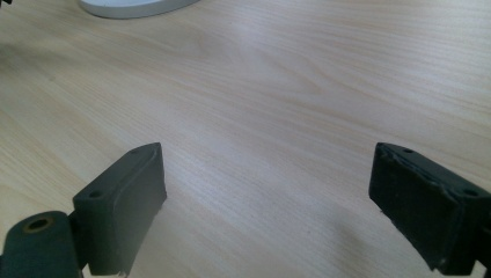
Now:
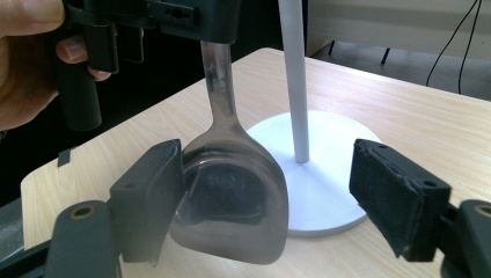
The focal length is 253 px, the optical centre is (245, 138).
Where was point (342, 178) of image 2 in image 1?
out of view
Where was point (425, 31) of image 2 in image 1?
out of view
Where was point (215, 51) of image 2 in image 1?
moved
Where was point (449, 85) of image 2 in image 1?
out of view
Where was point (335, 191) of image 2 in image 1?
out of view
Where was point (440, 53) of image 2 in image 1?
out of view
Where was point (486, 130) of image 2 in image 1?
out of view
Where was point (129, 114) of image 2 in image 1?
out of view
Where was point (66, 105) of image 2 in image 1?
out of view
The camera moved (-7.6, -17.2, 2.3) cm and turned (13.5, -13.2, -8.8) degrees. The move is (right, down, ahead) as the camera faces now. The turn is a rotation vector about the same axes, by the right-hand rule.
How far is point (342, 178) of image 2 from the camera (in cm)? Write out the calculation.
In image 1: out of view, so can't triangulate
Depth ≈ 29.7 cm
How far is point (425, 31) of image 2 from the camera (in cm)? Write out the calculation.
In image 1: out of view, so can't triangulate
Depth ≈ 117.5 cm
